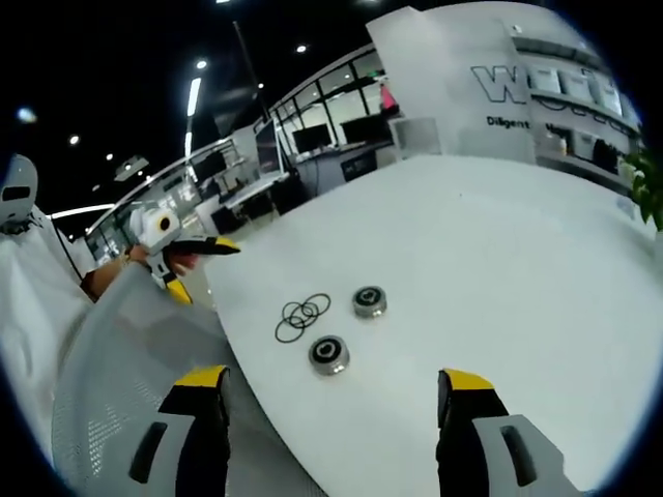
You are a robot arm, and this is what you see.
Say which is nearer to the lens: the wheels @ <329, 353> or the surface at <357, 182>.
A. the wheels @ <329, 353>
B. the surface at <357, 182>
A
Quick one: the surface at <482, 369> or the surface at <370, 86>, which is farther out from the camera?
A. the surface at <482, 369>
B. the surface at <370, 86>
B
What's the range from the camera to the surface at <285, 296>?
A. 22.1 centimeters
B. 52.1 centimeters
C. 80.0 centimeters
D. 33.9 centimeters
D
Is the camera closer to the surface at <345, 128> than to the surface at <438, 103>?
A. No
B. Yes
A
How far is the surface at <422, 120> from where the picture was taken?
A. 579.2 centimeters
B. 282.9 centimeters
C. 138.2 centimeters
C
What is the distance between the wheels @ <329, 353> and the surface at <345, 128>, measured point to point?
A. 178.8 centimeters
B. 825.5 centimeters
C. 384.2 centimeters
C
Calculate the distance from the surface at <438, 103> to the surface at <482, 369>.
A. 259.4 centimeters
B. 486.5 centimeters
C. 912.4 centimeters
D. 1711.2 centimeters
A
